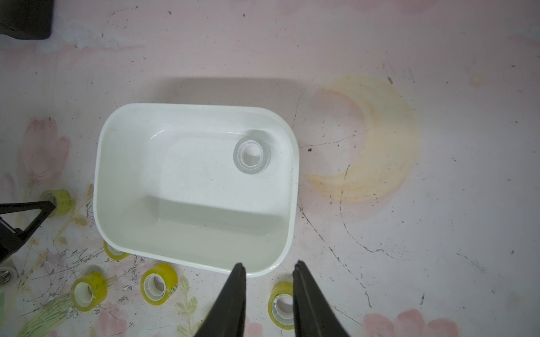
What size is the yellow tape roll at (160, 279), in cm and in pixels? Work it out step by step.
True size: about 4.7 cm
Edge pixels: (146, 271), (170, 295)
Apparent size = sqrt((170 - 146)^2 + (295 - 271)^2) = 34 px
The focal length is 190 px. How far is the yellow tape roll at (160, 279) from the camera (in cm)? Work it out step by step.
Distance from the camera = focal length * true size / apparent size = 190 * 4.7 / 34 = 26.3 cm
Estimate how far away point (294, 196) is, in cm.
18.7
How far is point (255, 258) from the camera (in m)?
0.215
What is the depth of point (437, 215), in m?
0.221
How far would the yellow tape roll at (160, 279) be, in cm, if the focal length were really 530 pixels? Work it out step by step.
Distance from the camera = focal length * true size / apparent size = 530 * 4.7 / 34 = 73.3 cm
